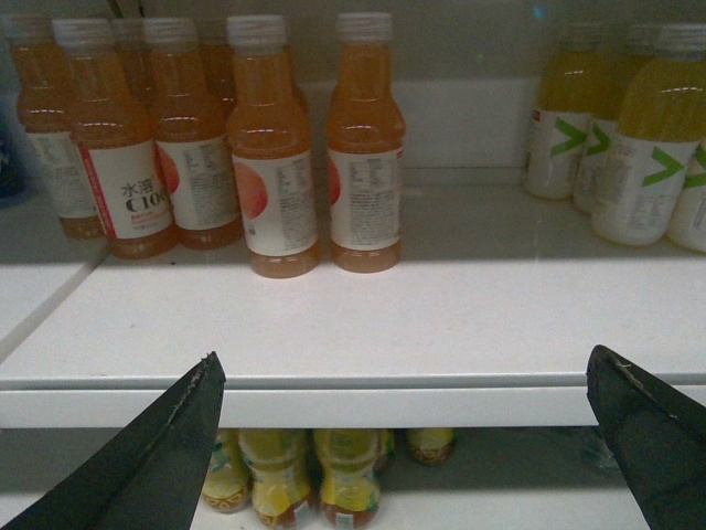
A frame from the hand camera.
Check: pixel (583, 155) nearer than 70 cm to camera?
Yes.
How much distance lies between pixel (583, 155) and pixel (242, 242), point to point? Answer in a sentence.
The Euclidean distance from pixel (583, 155) to pixel (242, 242) measures 37.3 cm.
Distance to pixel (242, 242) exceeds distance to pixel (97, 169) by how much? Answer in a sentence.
The depth gap between pixel (97, 169) and the farther pixel (242, 242) is 7.2 cm.
